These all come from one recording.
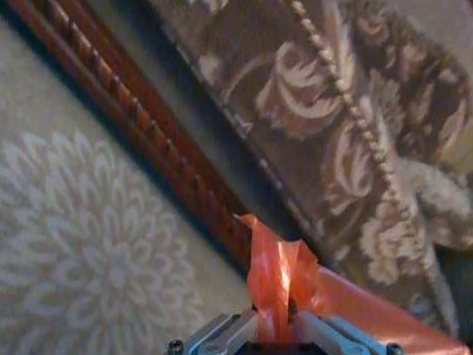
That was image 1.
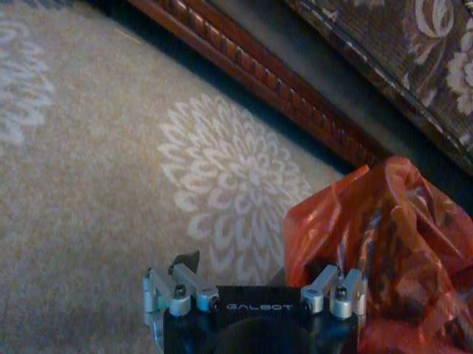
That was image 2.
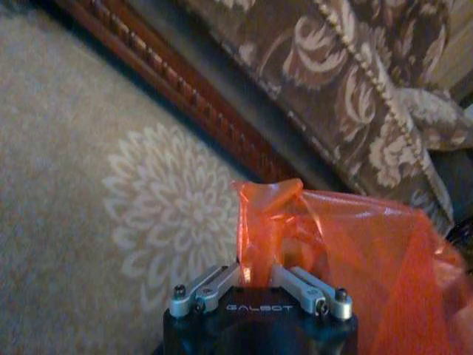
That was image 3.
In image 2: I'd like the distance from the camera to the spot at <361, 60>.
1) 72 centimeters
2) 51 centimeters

2) 51 centimeters

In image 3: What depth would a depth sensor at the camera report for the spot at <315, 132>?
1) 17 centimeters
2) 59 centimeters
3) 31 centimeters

2) 59 centimeters

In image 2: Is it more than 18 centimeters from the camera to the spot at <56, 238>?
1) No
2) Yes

2) Yes

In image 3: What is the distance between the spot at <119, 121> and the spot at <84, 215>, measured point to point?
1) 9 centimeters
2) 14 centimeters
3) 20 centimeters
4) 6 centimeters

3) 20 centimeters

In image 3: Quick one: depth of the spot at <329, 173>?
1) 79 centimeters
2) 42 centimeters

1) 79 centimeters

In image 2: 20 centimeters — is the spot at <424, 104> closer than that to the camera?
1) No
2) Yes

1) No

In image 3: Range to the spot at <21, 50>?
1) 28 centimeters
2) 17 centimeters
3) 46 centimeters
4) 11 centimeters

3) 46 centimeters

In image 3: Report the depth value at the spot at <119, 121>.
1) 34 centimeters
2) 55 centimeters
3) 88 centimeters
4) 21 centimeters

2) 55 centimeters

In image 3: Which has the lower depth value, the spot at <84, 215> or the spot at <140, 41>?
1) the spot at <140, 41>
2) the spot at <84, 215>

2) the spot at <84, 215>

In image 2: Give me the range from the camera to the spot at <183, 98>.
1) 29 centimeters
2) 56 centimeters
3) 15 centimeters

2) 56 centimeters

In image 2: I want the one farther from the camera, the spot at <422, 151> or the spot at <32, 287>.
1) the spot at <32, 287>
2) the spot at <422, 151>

2) the spot at <422, 151>

